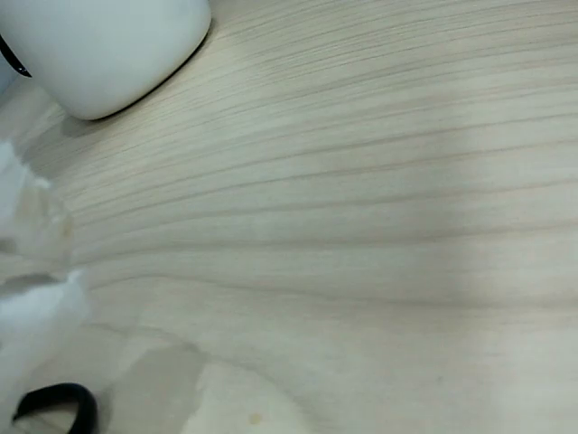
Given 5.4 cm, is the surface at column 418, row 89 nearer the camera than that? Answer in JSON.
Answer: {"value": false}
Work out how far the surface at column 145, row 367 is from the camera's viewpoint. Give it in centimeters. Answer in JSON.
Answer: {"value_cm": 9.5}
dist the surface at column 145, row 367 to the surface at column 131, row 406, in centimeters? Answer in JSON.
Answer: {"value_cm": 0.9}
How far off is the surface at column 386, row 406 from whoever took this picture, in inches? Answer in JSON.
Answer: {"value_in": 2.7}
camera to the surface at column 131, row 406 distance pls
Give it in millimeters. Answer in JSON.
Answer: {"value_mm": 91}
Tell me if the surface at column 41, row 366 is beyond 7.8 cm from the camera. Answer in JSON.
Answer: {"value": true}
